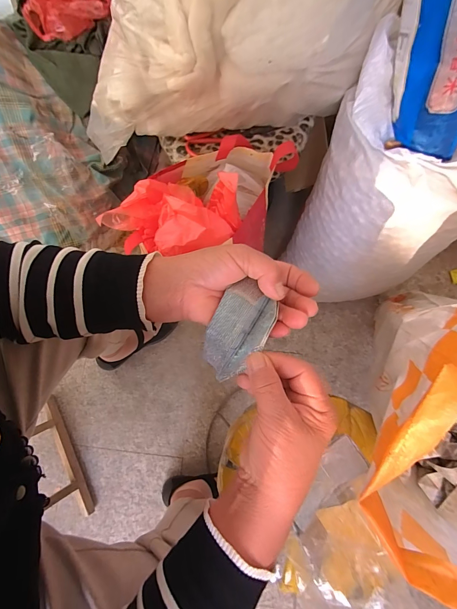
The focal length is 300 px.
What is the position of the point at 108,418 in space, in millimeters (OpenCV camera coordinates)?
(-323, 304, 745)

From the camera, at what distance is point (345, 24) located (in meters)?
0.401

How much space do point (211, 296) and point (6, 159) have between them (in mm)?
736

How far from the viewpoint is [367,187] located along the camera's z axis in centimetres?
53.3

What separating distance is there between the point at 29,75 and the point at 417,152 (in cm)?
85.1

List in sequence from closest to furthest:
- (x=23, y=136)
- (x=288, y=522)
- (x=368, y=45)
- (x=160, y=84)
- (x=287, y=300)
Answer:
(x=288, y=522) → (x=287, y=300) → (x=160, y=84) → (x=368, y=45) → (x=23, y=136)

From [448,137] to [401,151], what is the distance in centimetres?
5.7

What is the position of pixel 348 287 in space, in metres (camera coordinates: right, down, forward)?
(0.257, -0.033, 0.714)

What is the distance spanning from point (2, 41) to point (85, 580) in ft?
3.521

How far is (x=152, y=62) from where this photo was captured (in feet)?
1.384

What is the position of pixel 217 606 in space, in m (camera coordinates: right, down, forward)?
(-0.011, 0.232, 0.223)

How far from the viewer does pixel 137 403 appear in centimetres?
76.5

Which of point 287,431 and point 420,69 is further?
point 420,69

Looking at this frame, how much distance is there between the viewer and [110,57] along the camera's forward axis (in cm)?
54.7

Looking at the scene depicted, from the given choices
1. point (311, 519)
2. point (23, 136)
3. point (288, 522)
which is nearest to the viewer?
point (288, 522)

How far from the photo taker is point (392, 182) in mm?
511

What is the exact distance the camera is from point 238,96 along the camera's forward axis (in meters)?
0.446

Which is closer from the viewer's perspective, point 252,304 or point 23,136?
point 252,304

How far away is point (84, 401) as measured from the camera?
74.6 cm

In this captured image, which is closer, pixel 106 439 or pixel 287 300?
pixel 287 300

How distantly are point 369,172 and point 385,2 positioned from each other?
8.94 inches

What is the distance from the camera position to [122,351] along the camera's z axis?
2.278 feet

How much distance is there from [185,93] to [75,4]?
1.715 ft
